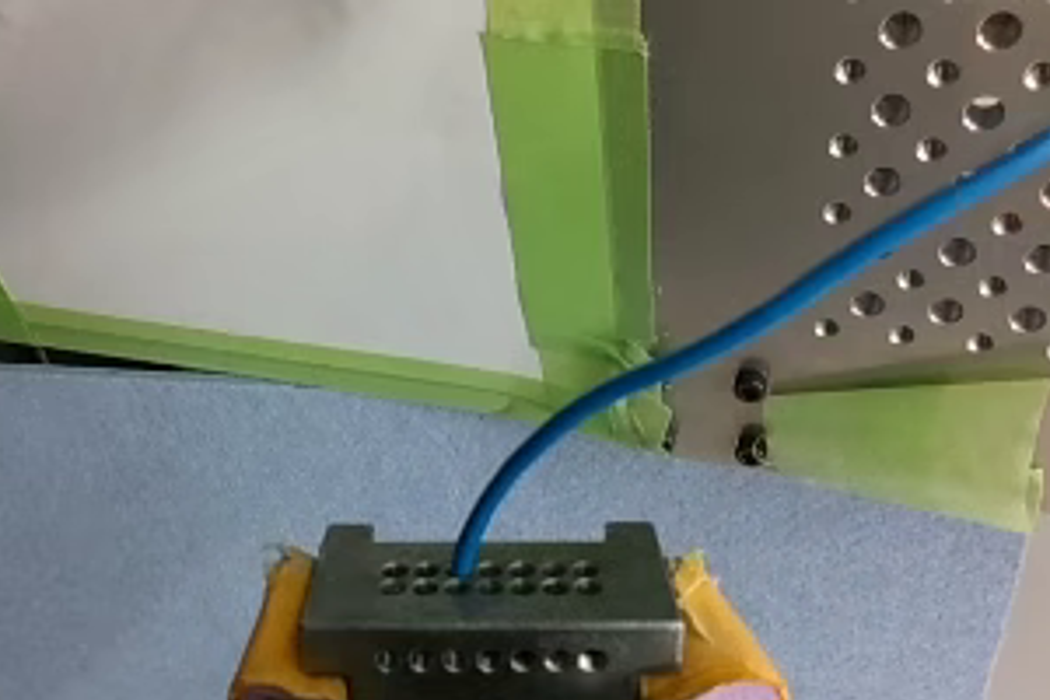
To slide the green tape at column 925, row 446 toward the centre of the photo, which side of it should I push, right or left?
right

Which way, right or left in the camera's view, would the grey perforated connector block at column 551, row 631 move if kicked on the side turned toward the green tape at column 925, row 446?
left

If the true camera distance of the green tape at column 925, row 446 were mistakenly recorded as the distance of the grey perforated connector block at column 551, row 631, would the recorded value for the grey perforated connector block at column 551, row 631 be too low or too high?
too high

In a depth image where larger numbers mean farther from the camera, which would have the smaller value, the grey perforated connector block at column 551, row 631 or the green tape at column 925, row 446?
the grey perforated connector block

